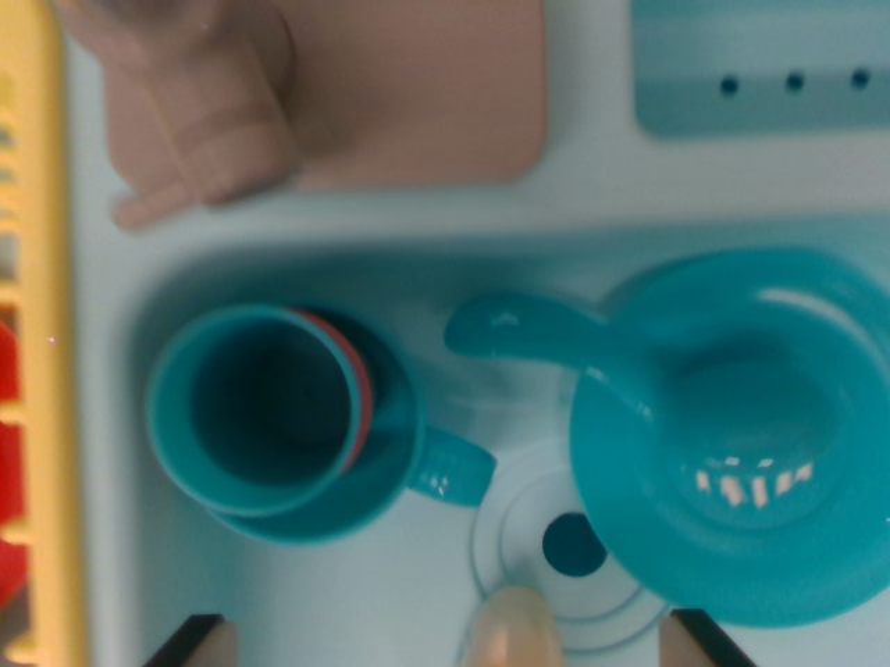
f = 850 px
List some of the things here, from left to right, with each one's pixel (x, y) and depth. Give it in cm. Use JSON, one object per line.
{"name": "yellow plastic basket", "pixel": [32, 152], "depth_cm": 17.0}
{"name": "brown toy faucet", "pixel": [214, 75], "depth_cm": 12.3}
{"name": "teal toy cup", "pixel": [302, 424], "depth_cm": 22.3}
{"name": "teal toy cup", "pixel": [730, 428], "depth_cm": 20.4}

